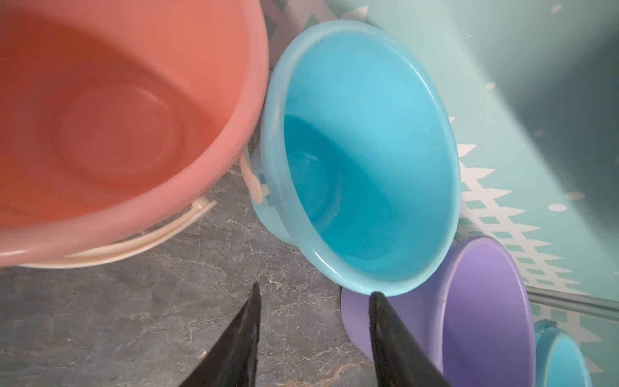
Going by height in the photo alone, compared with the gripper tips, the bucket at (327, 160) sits higher.
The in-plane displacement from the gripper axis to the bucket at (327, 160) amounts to 0.027 metres right and 0.039 metres down.
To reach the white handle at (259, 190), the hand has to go left.
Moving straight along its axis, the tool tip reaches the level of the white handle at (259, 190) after 0.065 metres.
